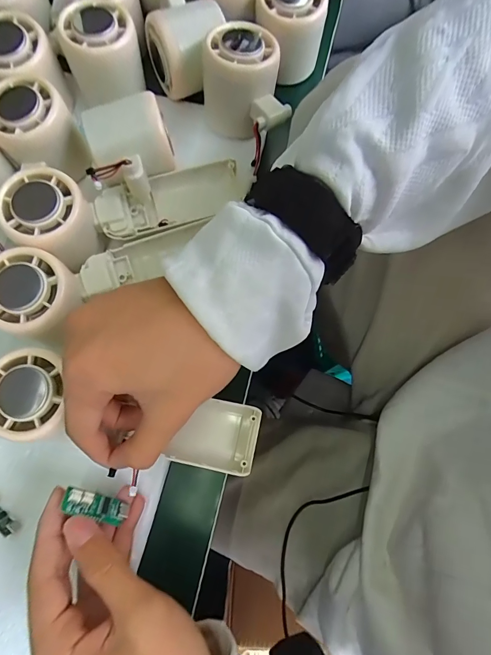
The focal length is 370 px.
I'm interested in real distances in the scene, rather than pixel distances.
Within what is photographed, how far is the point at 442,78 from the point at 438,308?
160 mm

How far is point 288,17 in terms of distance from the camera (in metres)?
0.295

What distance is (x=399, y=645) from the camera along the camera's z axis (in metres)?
0.277

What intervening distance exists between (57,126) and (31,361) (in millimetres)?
169

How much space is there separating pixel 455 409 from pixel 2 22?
0.438 meters

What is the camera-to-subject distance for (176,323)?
17.1cm

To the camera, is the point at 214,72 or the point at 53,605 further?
the point at 214,72

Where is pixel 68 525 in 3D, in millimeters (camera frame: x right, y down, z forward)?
(-101, 114, 200)

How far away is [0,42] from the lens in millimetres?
275

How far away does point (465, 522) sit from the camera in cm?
23.5

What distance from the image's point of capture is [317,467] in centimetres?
37.9

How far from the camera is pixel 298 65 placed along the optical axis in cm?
33.1

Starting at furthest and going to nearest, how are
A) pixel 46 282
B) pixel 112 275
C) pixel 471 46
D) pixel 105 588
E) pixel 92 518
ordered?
1. pixel 112 275
2. pixel 46 282
3. pixel 92 518
4. pixel 105 588
5. pixel 471 46

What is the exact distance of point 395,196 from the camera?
0.175 metres

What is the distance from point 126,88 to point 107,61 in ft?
0.068

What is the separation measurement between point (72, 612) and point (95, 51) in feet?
1.178

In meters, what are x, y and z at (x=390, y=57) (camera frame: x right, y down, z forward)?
(0.064, -0.117, 0.171)

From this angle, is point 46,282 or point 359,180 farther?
point 46,282

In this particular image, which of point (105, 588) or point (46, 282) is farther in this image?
point (46, 282)

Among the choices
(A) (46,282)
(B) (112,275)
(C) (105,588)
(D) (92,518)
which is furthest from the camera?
(B) (112,275)

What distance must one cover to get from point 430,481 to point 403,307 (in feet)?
0.440

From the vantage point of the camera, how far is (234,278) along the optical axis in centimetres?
17.0

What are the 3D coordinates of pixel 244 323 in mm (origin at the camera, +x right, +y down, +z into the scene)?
(-1, -1, 174)
